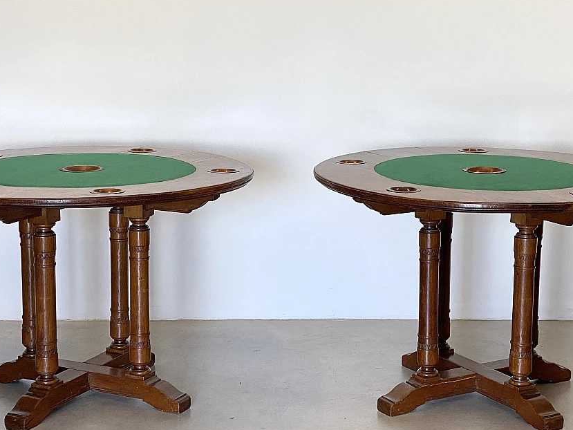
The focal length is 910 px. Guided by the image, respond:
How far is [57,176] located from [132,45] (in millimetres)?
1123

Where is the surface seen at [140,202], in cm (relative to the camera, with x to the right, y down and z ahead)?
(-46, -4, 290)

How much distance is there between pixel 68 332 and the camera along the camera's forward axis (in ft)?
13.7

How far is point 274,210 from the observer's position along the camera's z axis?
4294 mm

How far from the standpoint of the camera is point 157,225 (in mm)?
4273

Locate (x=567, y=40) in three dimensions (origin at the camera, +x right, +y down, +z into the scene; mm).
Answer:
(1282, -795, 4128)

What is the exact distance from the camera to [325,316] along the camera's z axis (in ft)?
14.3

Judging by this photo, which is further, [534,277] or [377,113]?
[377,113]

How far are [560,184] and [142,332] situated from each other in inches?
61.1

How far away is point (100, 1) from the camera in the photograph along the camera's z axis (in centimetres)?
406

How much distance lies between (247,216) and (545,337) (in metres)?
1.47

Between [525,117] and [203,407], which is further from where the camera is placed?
[525,117]

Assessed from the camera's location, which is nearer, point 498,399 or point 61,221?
point 498,399

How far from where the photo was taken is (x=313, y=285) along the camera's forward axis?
4.35m

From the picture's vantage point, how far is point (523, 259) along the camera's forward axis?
3138 millimetres

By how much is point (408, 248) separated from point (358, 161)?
2.96 feet

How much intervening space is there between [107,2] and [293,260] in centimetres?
146

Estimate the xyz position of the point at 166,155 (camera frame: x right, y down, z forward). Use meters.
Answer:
(-0.49, -0.24, 3.70)

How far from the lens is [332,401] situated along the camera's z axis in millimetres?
3412

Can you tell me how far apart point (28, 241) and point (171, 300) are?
1.03 meters

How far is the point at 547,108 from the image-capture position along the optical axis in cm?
418
